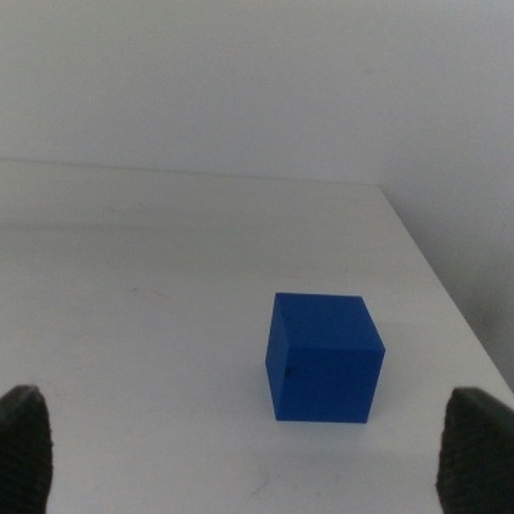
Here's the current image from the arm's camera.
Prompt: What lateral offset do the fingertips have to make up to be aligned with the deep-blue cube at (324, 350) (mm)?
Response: Right: 49 millimeters.

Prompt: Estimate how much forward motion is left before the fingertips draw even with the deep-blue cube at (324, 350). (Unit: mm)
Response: Approximately 186 millimeters.

